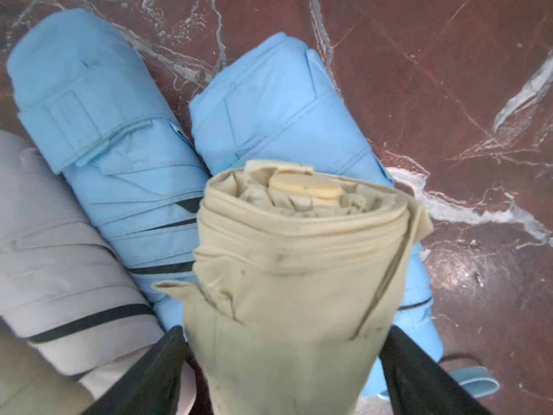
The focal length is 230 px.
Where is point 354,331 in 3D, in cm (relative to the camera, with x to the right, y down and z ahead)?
(2.3, 3.4, 6.9)

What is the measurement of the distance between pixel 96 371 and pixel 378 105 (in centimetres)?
18.0

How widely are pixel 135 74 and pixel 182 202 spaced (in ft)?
0.202

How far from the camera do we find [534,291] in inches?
5.04

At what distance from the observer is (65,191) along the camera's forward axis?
0.117m

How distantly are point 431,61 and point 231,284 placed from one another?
154mm

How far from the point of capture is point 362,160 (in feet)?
0.321

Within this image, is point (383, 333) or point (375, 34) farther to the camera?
point (375, 34)

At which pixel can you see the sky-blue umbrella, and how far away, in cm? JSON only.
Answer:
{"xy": [112, 143], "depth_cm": 10.8}

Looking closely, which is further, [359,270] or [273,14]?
[273,14]

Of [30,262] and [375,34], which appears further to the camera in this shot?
[375,34]

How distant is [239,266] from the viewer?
2.61 inches

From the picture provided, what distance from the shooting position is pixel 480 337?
0.433 feet

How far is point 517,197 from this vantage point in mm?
127

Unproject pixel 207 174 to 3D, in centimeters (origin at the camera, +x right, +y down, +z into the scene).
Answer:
(-3.5, -1.6, 12.1)

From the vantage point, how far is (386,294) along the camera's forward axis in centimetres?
6.9

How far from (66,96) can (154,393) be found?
0.120m

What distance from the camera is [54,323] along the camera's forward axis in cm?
9.5

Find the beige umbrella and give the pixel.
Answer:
(291, 273)
